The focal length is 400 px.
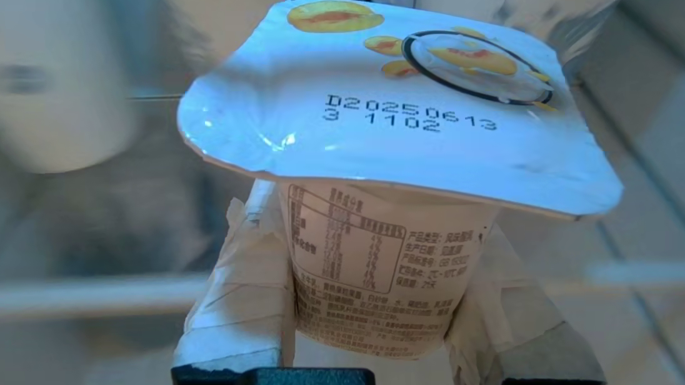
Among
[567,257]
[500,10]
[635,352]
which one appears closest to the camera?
[500,10]

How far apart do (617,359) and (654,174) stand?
85 mm

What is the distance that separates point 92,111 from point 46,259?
0.342 feet

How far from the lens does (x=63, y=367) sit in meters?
0.239

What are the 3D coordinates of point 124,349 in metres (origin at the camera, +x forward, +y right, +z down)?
(0.272, -0.150, 0.108)

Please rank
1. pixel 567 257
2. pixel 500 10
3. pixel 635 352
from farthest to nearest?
pixel 567 257
pixel 635 352
pixel 500 10

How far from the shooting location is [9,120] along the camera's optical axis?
164mm

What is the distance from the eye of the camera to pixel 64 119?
0.168m

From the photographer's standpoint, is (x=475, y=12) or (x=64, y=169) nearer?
(x=475, y=12)

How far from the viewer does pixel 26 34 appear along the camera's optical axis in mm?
142

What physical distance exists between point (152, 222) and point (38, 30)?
0.369 feet

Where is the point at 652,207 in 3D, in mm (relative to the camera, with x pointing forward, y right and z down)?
(160, 119, 6)

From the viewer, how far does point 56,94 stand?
159 mm

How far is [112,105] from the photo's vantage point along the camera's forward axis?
0.578 feet

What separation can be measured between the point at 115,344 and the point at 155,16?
219 millimetres

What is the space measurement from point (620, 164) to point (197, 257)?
0.702 ft

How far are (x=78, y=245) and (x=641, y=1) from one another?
0.293m

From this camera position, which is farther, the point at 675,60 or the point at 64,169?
the point at 64,169

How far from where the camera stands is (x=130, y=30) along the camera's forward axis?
173mm

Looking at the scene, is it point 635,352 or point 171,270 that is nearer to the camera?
point 635,352

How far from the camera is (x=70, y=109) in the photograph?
166mm

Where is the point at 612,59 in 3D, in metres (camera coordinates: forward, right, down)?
(0.174, 0.112, -0.055)

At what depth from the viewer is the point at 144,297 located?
0.135 m
